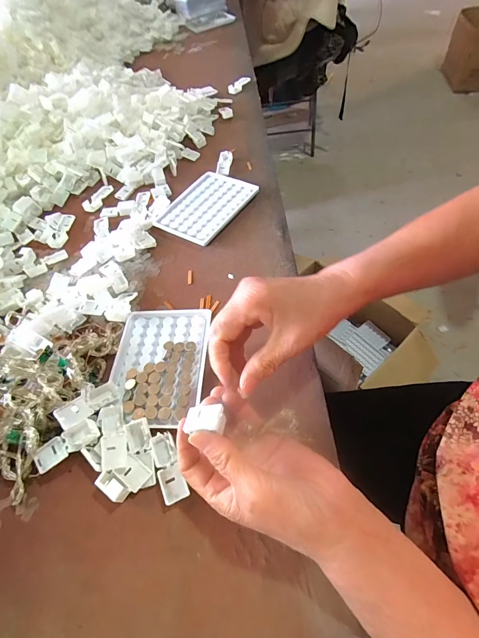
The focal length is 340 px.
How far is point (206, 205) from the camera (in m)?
0.473
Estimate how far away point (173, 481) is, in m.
0.272
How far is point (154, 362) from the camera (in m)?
0.336
